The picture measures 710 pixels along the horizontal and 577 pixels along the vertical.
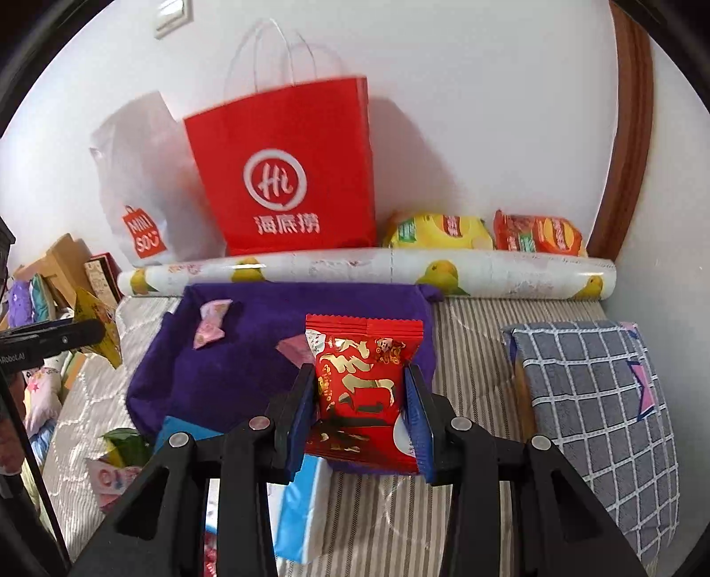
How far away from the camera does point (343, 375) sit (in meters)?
0.105

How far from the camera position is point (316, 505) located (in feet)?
0.484

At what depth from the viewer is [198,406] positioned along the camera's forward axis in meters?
0.256

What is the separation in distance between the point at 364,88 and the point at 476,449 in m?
0.332

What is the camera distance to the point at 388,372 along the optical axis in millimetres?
106

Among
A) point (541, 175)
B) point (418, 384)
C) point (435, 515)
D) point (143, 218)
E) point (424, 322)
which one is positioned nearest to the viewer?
point (418, 384)

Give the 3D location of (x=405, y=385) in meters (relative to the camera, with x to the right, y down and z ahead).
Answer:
(0.018, 0.034, 0.107)

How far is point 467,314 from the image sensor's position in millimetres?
337

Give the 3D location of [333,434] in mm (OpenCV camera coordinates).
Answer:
(-11, 53, 101)

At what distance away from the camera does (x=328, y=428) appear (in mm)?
101

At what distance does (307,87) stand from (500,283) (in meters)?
0.325

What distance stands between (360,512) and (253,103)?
1.394ft

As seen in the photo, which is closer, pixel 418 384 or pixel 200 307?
pixel 418 384

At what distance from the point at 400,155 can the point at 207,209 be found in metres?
0.318

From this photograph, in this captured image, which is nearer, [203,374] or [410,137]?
[203,374]

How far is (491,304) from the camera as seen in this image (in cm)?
34.6

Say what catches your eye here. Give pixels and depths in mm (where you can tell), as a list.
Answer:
- red snack packet (362, 391): 103 mm
- light switch (173, 17)
- red paper bag (284, 173): 296 mm

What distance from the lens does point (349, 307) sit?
334 mm
